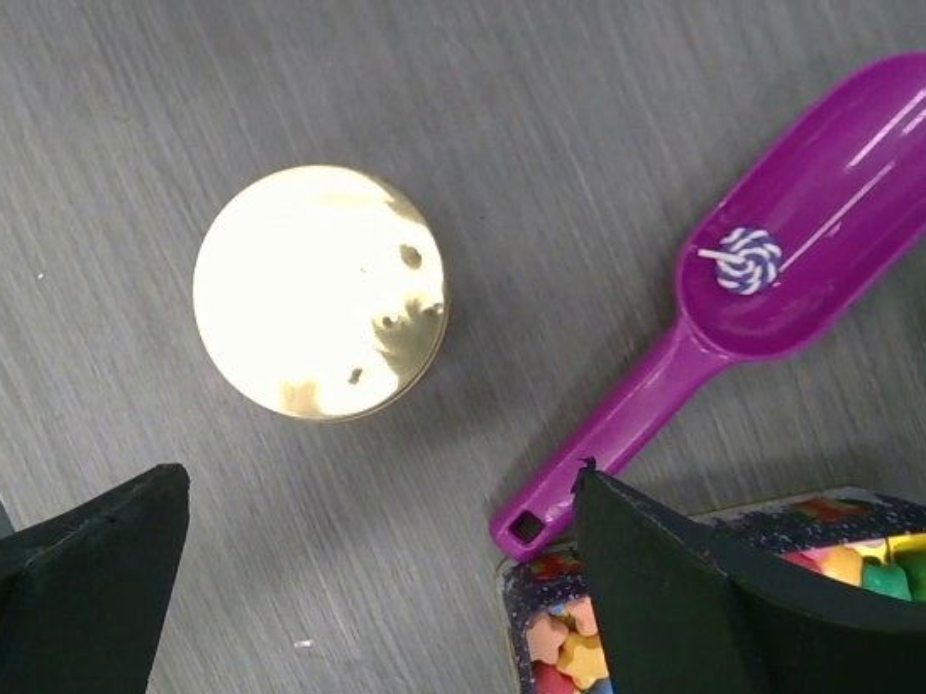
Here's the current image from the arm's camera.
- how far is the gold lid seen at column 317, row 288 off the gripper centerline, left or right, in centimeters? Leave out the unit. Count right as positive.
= -2.0
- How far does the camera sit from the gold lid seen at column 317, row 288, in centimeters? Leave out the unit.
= 20.8
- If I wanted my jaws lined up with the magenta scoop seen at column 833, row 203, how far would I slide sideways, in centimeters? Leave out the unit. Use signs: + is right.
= 16.4
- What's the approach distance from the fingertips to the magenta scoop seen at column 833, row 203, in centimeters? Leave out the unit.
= 12.9
